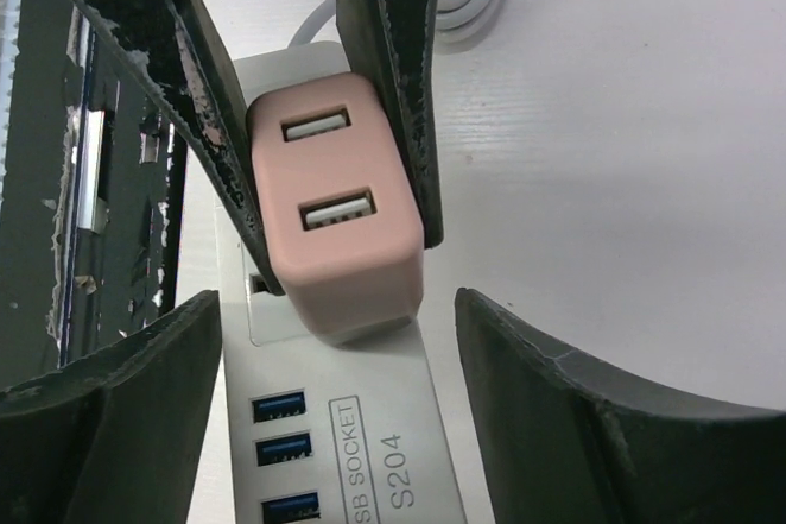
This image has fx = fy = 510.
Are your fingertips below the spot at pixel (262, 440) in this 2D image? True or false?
False.
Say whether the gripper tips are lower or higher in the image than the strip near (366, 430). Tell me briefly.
In the image, the gripper tips appear higher than the strip near (366, 430).
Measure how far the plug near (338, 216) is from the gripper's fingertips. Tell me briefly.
Distance from the claw tips to the plug near (338, 216) is estimated at 67 millimeters.
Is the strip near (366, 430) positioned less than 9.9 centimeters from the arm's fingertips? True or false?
true
